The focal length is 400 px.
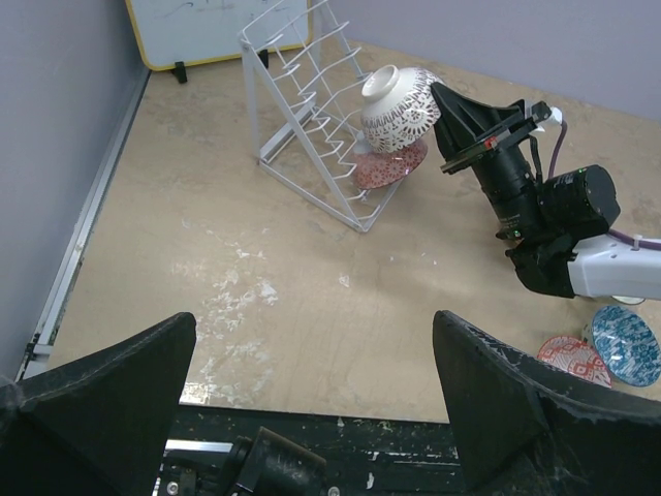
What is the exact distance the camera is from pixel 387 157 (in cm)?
52.4

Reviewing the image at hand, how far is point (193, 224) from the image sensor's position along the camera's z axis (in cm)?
55.3

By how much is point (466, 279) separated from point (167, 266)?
43.5cm

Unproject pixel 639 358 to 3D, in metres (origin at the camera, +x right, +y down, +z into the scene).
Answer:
(0.449, 0.157, 0.585)

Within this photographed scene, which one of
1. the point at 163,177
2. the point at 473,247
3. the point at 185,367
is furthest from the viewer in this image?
the point at 473,247

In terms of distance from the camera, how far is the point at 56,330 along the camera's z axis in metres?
0.469

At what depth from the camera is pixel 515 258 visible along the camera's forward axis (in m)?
0.482

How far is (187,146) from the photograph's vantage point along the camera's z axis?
1.978 ft

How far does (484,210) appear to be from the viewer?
696 millimetres

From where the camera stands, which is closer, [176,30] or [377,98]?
[377,98]

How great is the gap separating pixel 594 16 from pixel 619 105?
0.890 feet

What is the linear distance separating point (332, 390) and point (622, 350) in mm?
441

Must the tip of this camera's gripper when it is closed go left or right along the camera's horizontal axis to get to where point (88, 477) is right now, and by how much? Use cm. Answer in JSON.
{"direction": "left", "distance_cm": 4.5}

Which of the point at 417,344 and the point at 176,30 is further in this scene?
the point at 176,30

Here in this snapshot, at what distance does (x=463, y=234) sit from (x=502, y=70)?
44.2 cm

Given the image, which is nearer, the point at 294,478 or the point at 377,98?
the point at 294,478

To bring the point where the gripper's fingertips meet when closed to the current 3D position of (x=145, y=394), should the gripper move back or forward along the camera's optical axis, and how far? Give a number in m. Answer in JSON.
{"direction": "back", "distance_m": 0.039}

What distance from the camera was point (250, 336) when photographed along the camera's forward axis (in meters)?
0.508

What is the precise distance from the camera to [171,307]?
500 millimetres

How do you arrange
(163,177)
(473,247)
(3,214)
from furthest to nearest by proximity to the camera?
(473,247) → (163,177) → (3,214)

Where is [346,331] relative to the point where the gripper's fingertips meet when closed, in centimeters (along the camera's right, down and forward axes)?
(2.3, 8.2, 39.4)

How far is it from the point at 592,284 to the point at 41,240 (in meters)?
0.638

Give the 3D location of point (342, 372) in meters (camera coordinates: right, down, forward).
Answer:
(0.009, 0.156, 0.518)

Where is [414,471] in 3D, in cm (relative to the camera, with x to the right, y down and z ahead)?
(9.6, 26.8, 48.4)

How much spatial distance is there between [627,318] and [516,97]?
508mm

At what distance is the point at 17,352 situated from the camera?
0.452 meters

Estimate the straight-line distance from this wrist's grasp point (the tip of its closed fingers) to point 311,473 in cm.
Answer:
25.0
